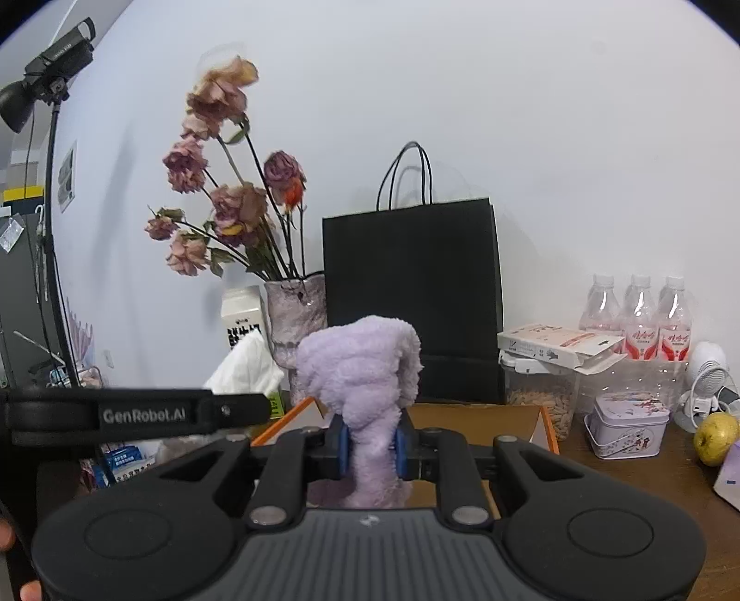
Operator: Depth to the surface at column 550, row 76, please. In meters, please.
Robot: Around 0.369 meters
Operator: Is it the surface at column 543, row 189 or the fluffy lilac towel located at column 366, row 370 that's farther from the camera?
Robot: The surface at column 543, row 189
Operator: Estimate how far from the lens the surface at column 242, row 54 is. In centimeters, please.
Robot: Around 58.7 centimeters
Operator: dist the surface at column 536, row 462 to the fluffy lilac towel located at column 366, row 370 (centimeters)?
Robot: Around 6.5 centimeters
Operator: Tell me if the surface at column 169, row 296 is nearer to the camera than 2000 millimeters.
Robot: Yep
